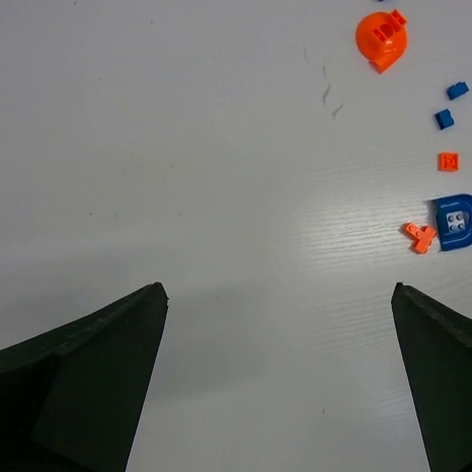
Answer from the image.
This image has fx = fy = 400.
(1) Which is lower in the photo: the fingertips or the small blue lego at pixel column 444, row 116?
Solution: the fingertips
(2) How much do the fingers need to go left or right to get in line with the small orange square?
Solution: right: 14.6 cm
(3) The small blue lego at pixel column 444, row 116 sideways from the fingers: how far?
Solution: right: 14.1 cm
